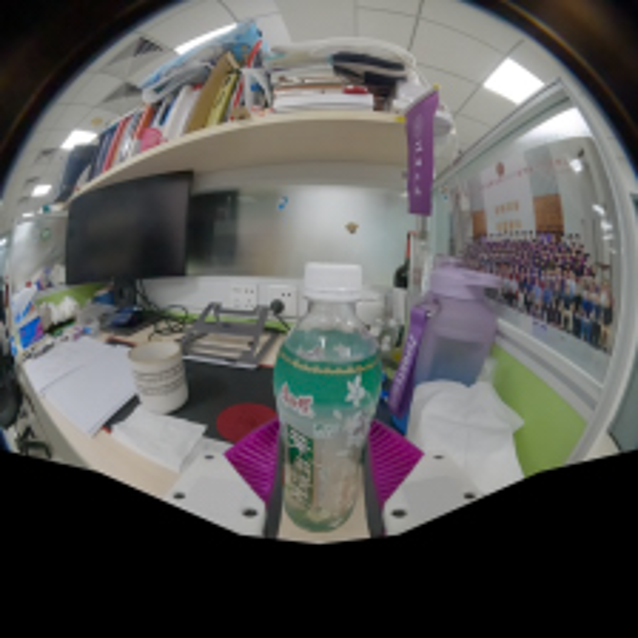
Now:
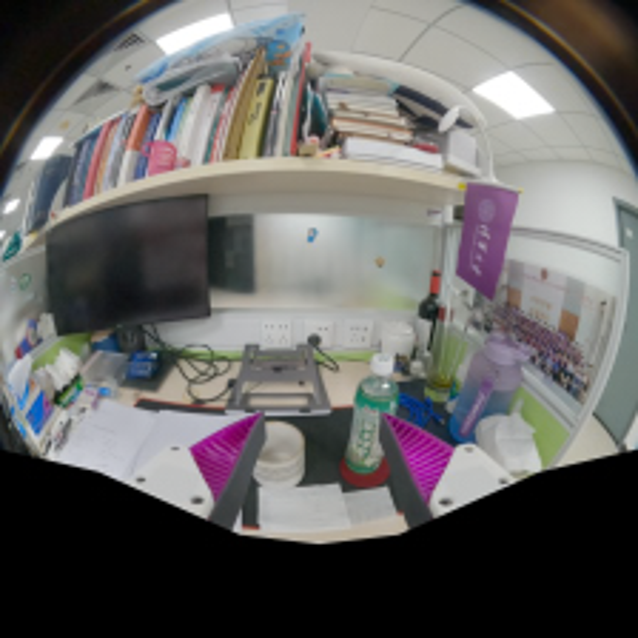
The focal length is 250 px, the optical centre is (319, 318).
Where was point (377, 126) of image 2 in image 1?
[313, 88]
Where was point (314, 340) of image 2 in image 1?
[277, 306]
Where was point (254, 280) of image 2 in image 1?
[232, 248]
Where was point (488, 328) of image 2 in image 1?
hidden
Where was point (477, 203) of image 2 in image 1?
[412, 125]
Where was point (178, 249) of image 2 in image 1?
[164, 214]
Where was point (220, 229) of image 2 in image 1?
[204, 201]
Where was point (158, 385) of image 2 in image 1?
[132, 333]
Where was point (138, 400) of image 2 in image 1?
[108, 338]
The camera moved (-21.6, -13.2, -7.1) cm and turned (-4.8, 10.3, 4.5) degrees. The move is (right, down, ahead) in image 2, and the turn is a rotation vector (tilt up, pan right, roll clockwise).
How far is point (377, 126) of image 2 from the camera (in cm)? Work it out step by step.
In image 1: (313, 88)
Lens distortion: too large to triangulate
Depth ~ 35.2 cm
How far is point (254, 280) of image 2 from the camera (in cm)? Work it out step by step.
In image 1: (232, 248)
Lens distortion: too large to triangulate
Depth ~ 65.9 cm
